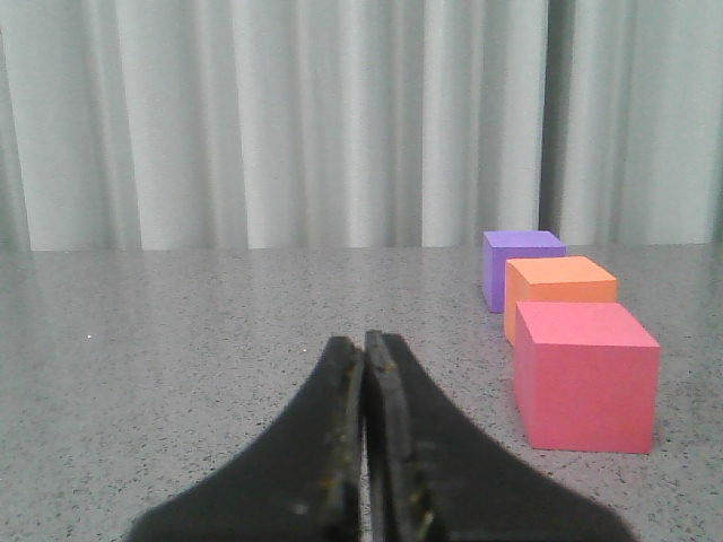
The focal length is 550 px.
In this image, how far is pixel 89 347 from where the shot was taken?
0.438 meters

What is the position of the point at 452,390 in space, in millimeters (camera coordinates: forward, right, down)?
(352, 57, 91)

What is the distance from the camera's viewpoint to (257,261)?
664 mm

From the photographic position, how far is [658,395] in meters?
0.339

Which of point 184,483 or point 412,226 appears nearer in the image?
point 184,483

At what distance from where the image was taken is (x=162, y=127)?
699mm

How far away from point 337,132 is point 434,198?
0.146 meters

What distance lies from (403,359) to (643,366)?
0.698ft

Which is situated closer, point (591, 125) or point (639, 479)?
point (639, 479)

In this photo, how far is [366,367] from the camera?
113mm

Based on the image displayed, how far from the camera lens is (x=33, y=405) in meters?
0.352

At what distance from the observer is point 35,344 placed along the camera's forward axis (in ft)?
1.465

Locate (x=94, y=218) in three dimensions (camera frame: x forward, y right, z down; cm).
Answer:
(74.9, -36.0, -3.7)

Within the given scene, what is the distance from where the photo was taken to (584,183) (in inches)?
26.82

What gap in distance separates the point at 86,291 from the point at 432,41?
0.468 meters

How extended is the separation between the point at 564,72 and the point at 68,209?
65.3cm

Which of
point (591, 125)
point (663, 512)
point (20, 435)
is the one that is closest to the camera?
point (663, 512)

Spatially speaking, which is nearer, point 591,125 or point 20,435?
point 20,435

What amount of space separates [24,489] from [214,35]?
55.2cm

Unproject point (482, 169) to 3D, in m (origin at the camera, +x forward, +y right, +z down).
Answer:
(0.697, 0.151, -0.095)

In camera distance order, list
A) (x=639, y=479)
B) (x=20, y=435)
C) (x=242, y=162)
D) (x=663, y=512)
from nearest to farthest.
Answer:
(x=663, y=512) < (x=639, y=479) < (x=20, y=435) < (x=242, y=162)

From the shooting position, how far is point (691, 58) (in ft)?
2.117

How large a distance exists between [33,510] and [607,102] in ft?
2.207
